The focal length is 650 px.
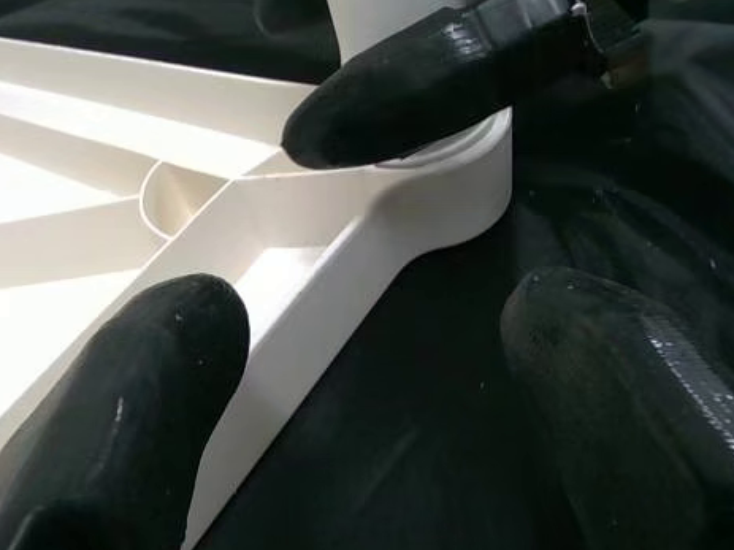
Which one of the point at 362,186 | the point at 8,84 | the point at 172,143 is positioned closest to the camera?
the point at 362,186

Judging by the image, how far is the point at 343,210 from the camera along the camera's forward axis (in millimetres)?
187

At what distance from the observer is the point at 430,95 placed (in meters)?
0.142

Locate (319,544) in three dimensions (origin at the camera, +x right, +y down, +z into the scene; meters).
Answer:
(-0.011, 0.062, 0.148)

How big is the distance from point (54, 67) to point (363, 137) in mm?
226

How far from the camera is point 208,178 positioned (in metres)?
0.209

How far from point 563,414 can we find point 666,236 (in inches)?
4.71

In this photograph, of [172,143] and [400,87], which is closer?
[400,87]

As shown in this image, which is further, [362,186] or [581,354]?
[362,186]

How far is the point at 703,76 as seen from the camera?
8.62 inches

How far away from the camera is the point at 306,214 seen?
0.193 meters

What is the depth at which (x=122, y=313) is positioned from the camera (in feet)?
0.268

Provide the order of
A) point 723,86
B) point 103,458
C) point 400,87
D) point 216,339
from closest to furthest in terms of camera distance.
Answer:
point 103,458 < point 216,339 < point 400,87 < point 723,86

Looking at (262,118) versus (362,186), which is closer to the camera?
(362,186)

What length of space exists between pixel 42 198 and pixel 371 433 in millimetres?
179

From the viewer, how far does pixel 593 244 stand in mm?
189

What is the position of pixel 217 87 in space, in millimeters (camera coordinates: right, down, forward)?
(-57, -71, 242)

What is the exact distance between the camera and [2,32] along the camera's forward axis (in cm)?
40.2

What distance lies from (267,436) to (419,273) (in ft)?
0.220

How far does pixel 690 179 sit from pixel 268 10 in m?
0.139

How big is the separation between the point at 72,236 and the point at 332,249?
10.4 cm

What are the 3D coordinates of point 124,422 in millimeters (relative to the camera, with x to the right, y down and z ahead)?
(-24, 15, 63)

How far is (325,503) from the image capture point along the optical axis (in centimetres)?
15.5
